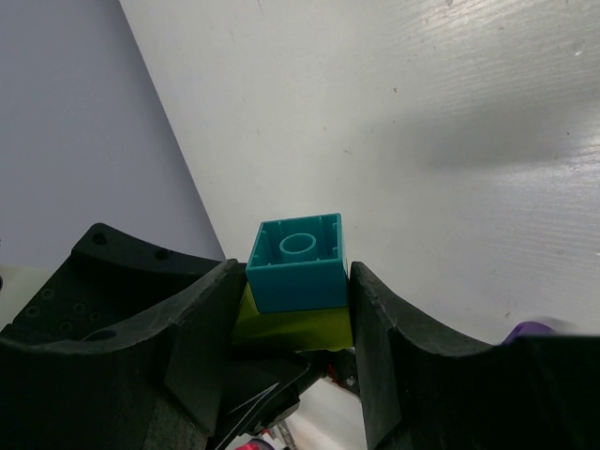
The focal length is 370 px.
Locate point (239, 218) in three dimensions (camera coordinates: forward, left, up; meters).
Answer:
(0.583, 0.107, 0.007)

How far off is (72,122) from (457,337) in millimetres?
699

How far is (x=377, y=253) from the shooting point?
350mm

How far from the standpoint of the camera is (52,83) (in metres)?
0.58

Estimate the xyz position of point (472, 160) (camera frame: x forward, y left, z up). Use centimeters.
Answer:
(23.3, -10.4, 4.0)

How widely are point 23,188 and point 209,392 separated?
0.64 meters

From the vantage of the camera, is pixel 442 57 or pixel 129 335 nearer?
pixel 129 335

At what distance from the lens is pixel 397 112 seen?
0.856 ft

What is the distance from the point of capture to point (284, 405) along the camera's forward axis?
462 mm

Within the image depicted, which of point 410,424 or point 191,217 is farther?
point 191,217

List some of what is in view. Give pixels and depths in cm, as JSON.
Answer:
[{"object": "cyan-blue brick", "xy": [298, 263], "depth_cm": 12.3}]

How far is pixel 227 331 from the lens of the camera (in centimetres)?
12.2

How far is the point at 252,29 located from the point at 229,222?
0.34 m

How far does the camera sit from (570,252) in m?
0.21

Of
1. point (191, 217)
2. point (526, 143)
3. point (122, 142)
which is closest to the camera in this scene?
point (526, 143)

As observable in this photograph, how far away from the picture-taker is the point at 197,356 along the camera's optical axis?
0.09 meters

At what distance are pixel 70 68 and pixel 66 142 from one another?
0.12 meters

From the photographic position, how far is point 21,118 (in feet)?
1.85
